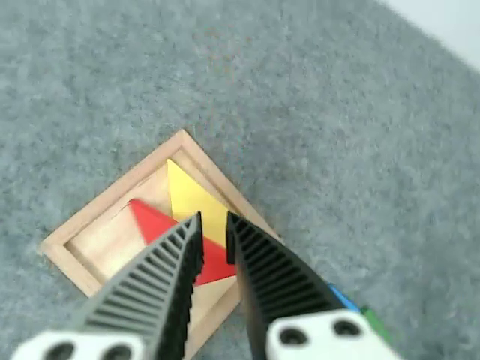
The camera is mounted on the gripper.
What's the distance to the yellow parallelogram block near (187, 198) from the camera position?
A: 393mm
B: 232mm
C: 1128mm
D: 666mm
B

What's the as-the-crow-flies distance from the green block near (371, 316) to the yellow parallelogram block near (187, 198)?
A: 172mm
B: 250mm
A

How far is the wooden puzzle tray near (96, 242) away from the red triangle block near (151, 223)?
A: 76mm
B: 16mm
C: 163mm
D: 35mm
D

